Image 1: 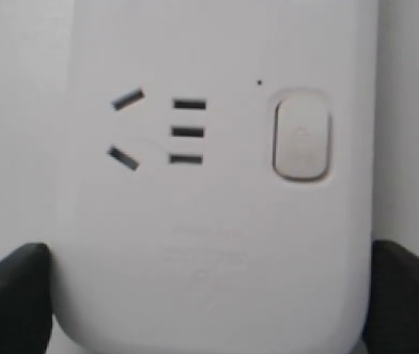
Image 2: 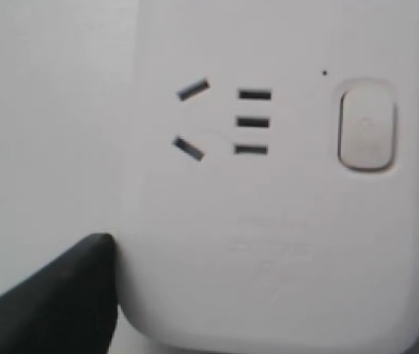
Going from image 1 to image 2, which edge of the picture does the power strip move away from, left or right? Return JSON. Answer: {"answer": "left"}
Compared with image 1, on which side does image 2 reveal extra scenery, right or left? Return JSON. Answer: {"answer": "left"}
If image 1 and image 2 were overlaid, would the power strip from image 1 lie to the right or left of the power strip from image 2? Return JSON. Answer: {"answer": "left"}
